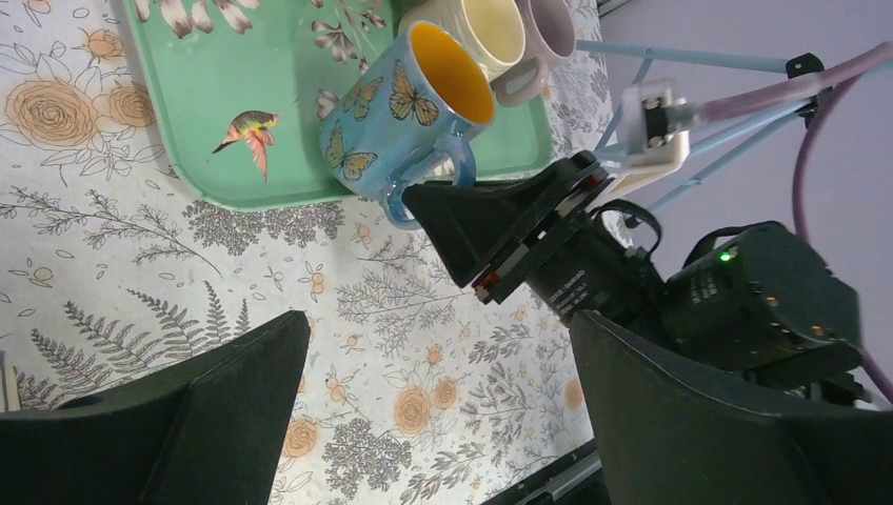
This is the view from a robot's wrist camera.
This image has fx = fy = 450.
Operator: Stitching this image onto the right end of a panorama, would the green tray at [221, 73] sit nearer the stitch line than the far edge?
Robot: yes
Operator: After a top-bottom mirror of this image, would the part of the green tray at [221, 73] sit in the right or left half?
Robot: left
